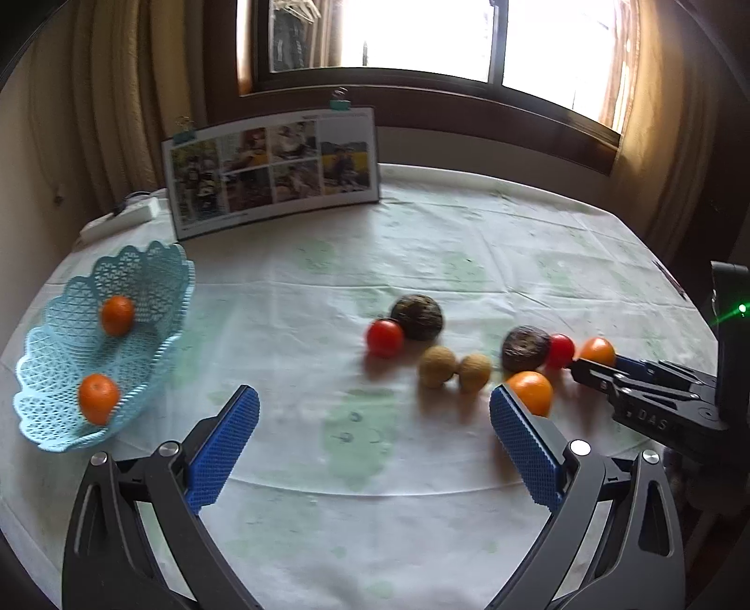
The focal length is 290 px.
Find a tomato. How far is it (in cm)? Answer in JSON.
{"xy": [384, 337], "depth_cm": 19.5}
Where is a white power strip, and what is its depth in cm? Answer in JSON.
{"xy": [144, 210], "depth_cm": 35.9}
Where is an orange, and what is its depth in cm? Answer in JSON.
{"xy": [529, 386], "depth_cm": 15.2}
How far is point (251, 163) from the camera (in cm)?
31.3
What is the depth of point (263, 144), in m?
0.307
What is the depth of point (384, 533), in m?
0.119
